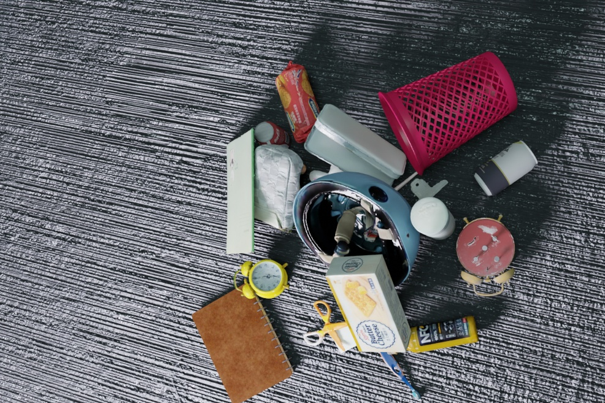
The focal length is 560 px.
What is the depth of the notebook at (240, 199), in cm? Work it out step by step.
Opposite edges: (241, 135), (240, 253)
True size parallel to the image plane ~ 25.4 cm
Size in the image = sqrt((241 - 240)**2 + (253 - 135)**2) = 118 px
Distance from the camera = focal length * true size / size in the image = 560 * 25.4 / 118 = 120.5 cm
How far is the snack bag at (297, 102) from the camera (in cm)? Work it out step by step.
Opposite edges: (286, 67), (309, 134)
True size parallel to the image plane ~ 15.4 cm
Size in the image = sqrt((309 - 286)**2 + (134 - 67)**2) = 71 px
Distance from the camera = focal length * true size / size in the image = 560 * 15.4 / 71 = 121.5 cm
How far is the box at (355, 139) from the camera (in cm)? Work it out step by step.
Opposite edges: (313, 124), (403, 174)
True size parallel to the image plane ~ 21.4 cm
Size in the image = sqrt((403 - 313)**2 + (174 - 124)**2) = 103 px
Distance from the camera = focal length * true size / size in the image = 560 * 21.4 / 103 = 116.3 cm
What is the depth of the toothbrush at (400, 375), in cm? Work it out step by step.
Opposite edges: (383, 352), (419, 399)
True size parallel to the image plane ~ 12.3 cm
Size in the image = sqrt((419 - 383)**2 + (399 - 352)**2) = 59 px
Distance from the camera = focal length * true size / size in the image = 560 * 12.3 / 59 = 116.7 cm
